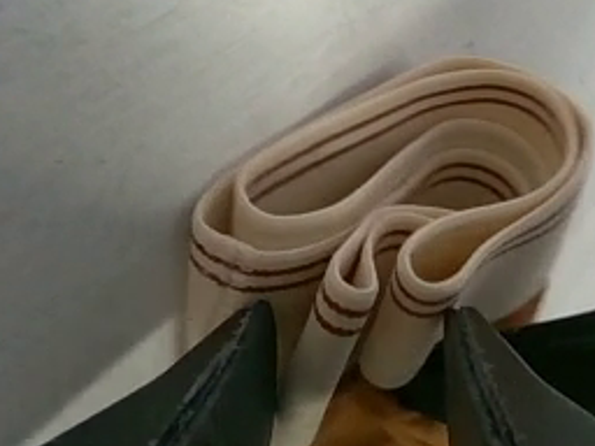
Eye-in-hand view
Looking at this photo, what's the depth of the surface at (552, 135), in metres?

0.169 m

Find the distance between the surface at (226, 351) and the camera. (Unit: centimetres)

12.0 cm

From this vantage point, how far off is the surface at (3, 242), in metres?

0.127 m

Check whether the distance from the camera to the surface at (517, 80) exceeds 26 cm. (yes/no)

No

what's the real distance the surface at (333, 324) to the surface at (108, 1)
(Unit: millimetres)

60 mm

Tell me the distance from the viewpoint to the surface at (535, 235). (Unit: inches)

6.3 in

